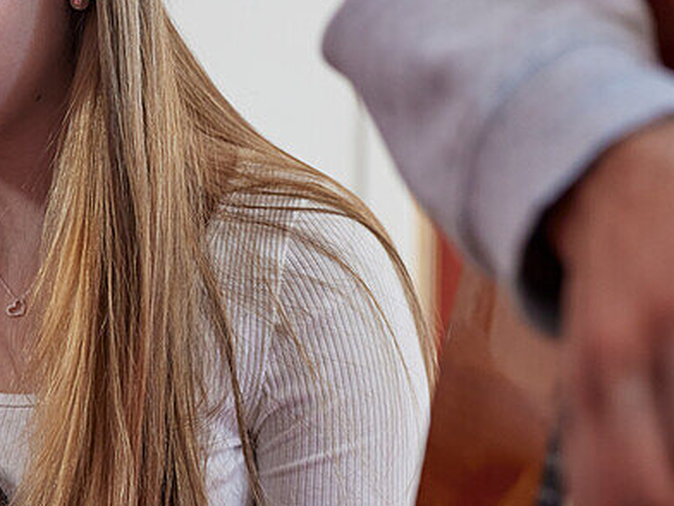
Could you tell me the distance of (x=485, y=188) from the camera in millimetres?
526

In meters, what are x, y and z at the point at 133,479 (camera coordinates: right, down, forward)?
(-0.15, 0.17, 1.09)

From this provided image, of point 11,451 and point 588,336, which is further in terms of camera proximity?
point 11,451

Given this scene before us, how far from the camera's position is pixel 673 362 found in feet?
1.51

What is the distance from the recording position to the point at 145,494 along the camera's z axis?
1101mm

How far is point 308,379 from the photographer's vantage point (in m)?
1.15

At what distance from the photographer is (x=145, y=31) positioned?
122 centimetres

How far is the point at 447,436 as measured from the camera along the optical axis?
0.67 m

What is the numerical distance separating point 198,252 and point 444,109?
25.9 inches

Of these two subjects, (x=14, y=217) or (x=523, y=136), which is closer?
(x=523, y=136)

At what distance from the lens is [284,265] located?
3.91 feet

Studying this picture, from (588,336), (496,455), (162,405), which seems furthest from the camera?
(162,405)

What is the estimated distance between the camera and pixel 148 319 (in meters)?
1.14

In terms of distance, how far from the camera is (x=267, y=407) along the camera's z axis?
1161mm

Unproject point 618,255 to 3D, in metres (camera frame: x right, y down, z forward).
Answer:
(0.09, 0.00, 0.48)

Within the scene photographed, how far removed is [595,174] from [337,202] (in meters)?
0.73

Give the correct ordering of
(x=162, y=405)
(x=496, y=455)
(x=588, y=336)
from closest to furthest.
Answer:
1. (x=588, y=336)
2. (x=496, y=455)
3. (x=162, y=405)

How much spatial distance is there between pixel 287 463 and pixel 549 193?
26.9 inches

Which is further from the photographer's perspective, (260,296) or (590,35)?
(260,296)

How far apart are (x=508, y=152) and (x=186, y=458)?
655 millimetres

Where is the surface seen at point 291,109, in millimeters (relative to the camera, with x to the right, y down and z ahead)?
(-67, -209, 2157)

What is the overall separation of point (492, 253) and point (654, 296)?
0.25 feet

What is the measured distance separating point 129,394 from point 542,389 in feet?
1.86
